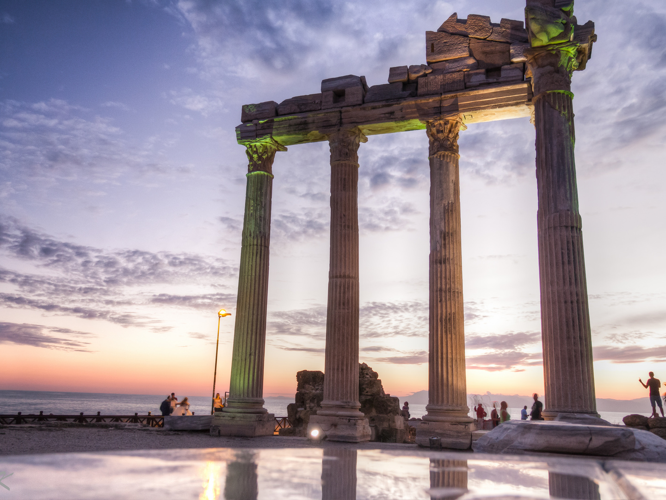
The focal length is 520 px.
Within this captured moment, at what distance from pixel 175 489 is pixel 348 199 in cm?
1526

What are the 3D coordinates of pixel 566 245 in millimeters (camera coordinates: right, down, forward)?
(6671, -140, 14968)

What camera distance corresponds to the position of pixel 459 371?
16.7 metres

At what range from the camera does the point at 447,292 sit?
17.3 meters

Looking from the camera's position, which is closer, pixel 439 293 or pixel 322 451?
pixel 322 451

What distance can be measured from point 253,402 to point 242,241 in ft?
20.7

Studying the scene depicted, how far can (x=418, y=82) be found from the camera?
63.4 ft

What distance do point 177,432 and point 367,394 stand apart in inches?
326

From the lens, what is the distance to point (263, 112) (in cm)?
2154

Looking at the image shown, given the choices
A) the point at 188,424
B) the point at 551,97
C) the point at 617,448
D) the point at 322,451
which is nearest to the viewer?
the point at 617,448

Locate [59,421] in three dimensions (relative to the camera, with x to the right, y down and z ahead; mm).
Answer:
(-11173, 7008, 20829)

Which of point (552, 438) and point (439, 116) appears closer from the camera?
point (552, 438)

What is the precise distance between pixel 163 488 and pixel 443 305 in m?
13.2

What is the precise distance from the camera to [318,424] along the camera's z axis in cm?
1760

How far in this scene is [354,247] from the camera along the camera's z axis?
64.0 ft

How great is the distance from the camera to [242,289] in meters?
20.2

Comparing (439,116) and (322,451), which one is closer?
(322,451)

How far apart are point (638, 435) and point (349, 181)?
12856 mm

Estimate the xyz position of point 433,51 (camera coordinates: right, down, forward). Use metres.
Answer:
(3.72, -7.39, 19.31)

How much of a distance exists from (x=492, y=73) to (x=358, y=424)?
13030 mm

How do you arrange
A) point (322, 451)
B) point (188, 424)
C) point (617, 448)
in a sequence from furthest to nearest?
point (188, 424) > point (322, 451) > point (617, 448)

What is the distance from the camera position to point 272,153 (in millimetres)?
21750

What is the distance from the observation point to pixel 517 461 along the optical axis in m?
8.73
